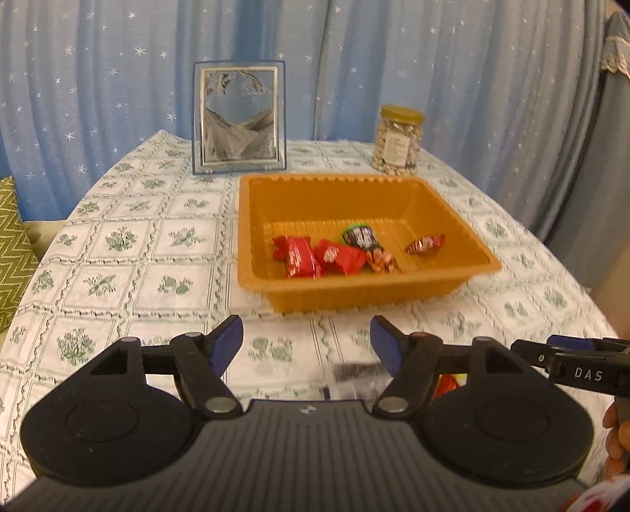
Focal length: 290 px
- I'd like the distance from the camera to pixel (x=455, y=169). In cm, please.
= 98.8
- Quick one: pixel (x=427, y=22) nearer the lens than pixel (x=153, y=228)?
= Nope.
- Could you work out the distance between pixel (x=427, y=22) and pixel (x=319, y=307)? In cm, please.
= 82.7
- Which is closer to where the photo was taken from, pixel (x=527, y=194) or pixel (x=235, y=49)?
= pixel (x=235, y=49)
- How far does pixel (x=394, y=20) lie from the point of view of this shot? In cm, please.
= 61.1
- the depth at pixel (x=319, y=307)? In cm, please.
= 28.1
- If you measured straight from pixel (x=394, y=20) to pixel (x=153, y=228) with a ruler, what would you get? In cm, please.
= 80.2
